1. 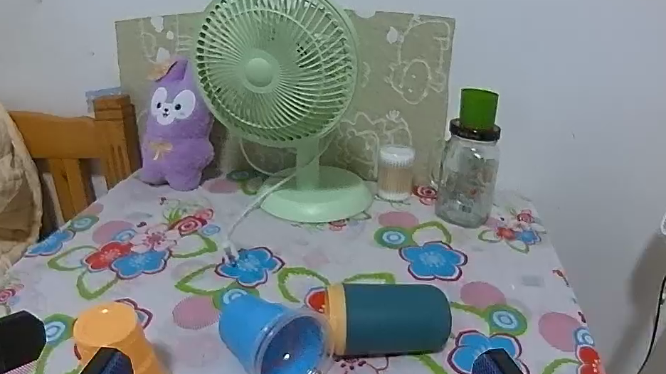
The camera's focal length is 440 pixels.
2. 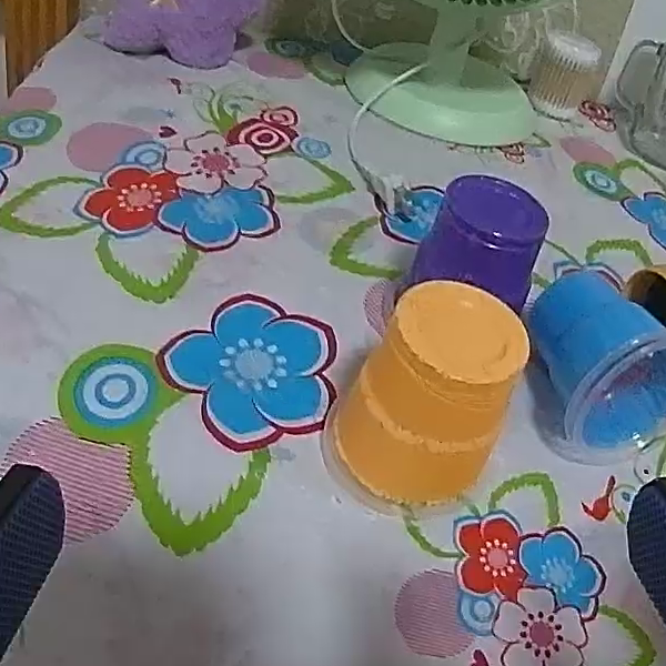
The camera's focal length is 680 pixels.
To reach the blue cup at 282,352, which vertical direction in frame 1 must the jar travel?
down
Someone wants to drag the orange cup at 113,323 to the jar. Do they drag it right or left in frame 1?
right
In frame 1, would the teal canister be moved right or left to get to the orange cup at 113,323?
left
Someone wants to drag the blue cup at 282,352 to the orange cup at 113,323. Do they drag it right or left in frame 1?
left
